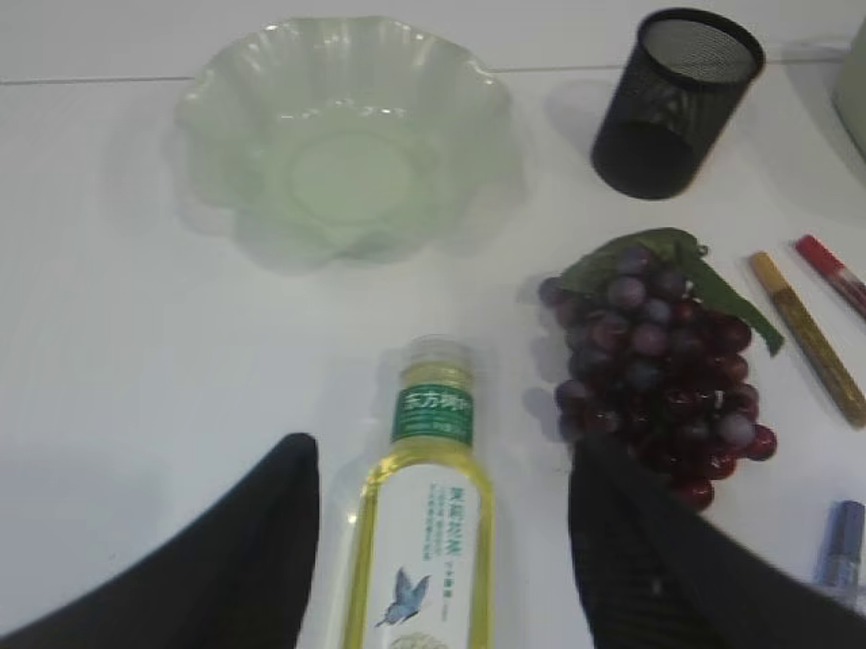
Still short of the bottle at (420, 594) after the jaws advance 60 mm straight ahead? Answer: Yes
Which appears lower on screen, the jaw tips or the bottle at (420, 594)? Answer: The bottle at (420, 594)
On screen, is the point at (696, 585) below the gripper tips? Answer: Yes
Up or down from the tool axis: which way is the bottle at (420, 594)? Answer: Down
